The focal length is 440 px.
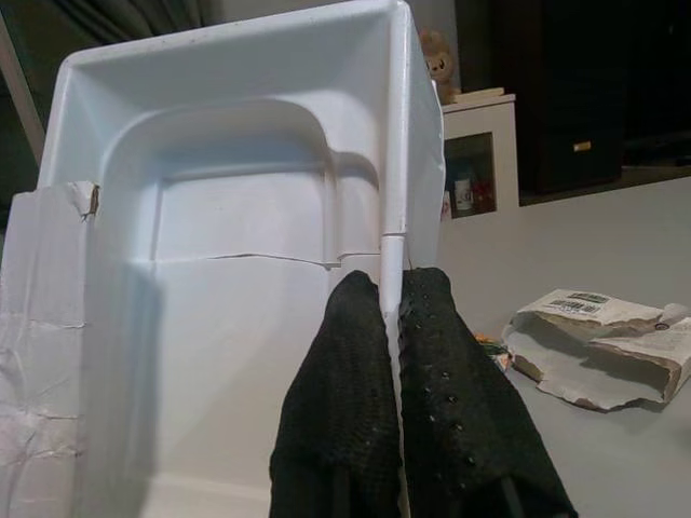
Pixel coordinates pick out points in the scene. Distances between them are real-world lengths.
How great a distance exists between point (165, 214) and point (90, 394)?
5.9 centimetres

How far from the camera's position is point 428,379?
0.202 ft

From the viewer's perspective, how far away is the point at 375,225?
114mm

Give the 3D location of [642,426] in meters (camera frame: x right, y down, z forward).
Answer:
(0.158, 0.089, 0.231)

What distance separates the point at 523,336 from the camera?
0.313 m

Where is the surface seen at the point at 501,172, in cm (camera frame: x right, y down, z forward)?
(37.8, -21.3, 106.6)

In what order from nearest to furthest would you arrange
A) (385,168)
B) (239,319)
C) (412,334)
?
(412,334)
(385,168)
(239,319)

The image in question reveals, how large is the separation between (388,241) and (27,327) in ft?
0.310

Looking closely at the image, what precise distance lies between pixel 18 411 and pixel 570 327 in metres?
0.292

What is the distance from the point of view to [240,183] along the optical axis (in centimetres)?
14.1

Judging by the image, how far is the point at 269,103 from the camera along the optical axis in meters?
0.125

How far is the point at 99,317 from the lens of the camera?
0.393 ft

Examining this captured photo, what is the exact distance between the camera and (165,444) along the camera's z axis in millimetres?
130

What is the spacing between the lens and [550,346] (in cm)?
29.8

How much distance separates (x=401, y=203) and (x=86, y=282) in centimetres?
8.5

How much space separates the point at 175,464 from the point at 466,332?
0.338 feet

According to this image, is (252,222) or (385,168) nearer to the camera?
(385,168)

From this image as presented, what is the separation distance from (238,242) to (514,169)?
1058 mm

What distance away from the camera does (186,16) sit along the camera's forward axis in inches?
44.54

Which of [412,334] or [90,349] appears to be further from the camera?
[90,349]

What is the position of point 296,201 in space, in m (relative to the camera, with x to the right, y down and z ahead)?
(-0.016, -0.018, 0.135)

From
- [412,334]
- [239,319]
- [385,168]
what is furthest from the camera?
[239,319]
